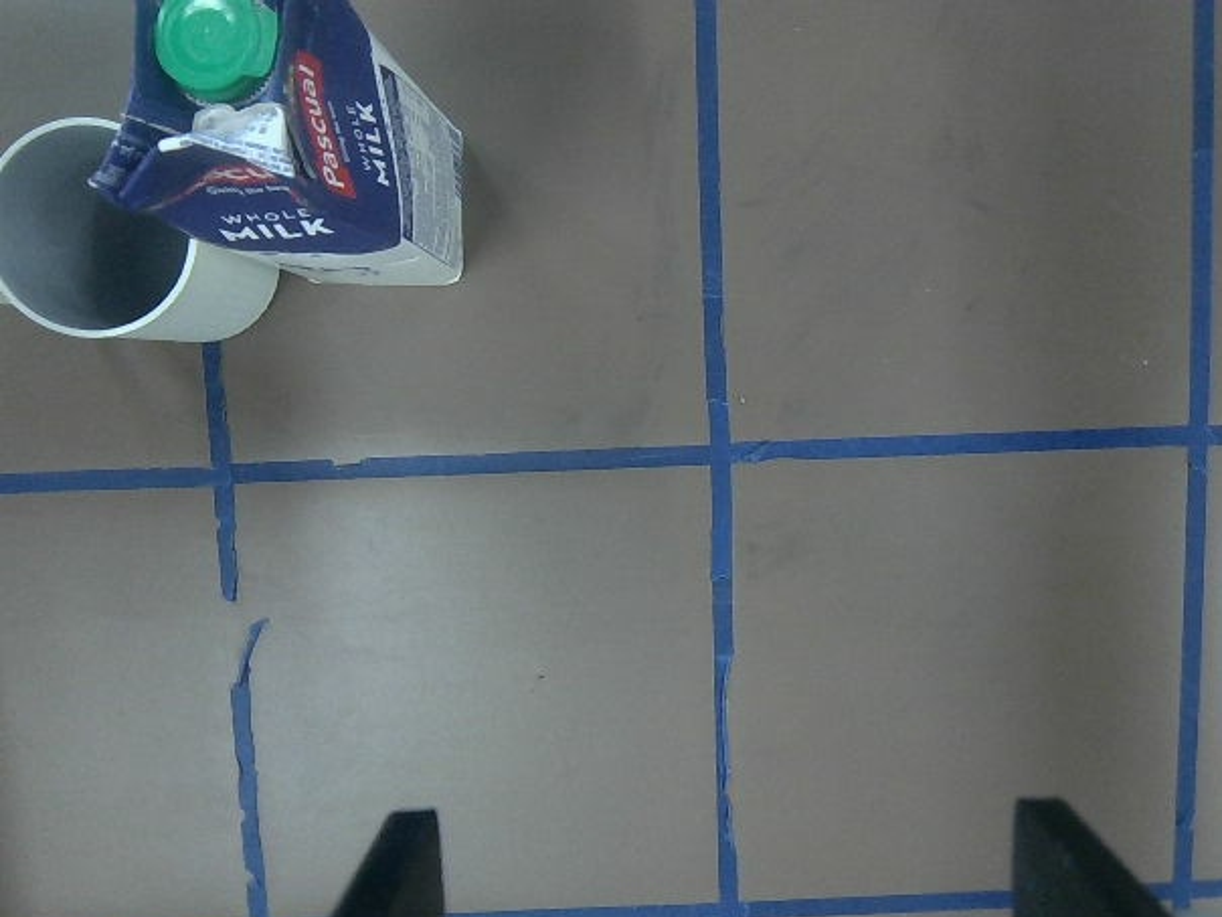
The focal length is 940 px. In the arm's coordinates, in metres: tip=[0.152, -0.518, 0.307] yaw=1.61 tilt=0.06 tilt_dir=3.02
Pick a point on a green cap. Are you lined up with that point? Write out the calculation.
Green cap: at (213, 45)
Spot straight below the gripper: (672, 571)
Gap right in the image ≈ -0.127 m
Gap up in the image ≈ 0.177 m
Image right, in the arm's axes = (cos(yaw), sin(yaw)) = (cos(1.61), sin(1.61)) = (-0.039, 0.999)
Image up, in the arm's axes = (-sin(yaw), cos(yaw)) = (-0.999, -0.039)
Move = gap right × image right + gap up × image up = -0.127 × (-0.039, 0.999) + 0.177 × (-0.999, -0.039) = (-0.172, -0.134) m
Target = tip + move = (0.152, -0.518) + (-0.172, -0.134) = (-0.020, -0.652) m
Distance to move = √((-0.172)² + (-0.134)²) = 0.218 m
Lined up (within 0.02 m)? 0.218 ≥ 0.02, so no
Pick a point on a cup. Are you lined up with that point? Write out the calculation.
Cup: at (92, 268)
Spot straight below the gripper: (672, 571)
Gap right in the image ≈ -0.256 m
Gap up in the image ≈ 0.149 m
Image right, in the arm's axes = (cos(yaw), sin(yaw)) = (cos(1.61), sin(1.61)) = (-0.039, 0.999)
Image up, in the arm's axes = (-sin(yaw), cos(yaw)) = (-0.999, -0.039)
Move = gap right × image right + gap up × image up = -0.256 × (-0.039, 0.999) + 0.149 × (-0.999, -0.039) = (-0.139, -0.262) m
Target = tip + move = (0.152, -0.518) + (-0.139, -0.262) = (0.013, -0.780) m
Distance to move = √((-0.139)² + (-0.262)²) = 0.297 m
Lined up (within 0.02 m)? 0.297 ≥ 0.02, so no
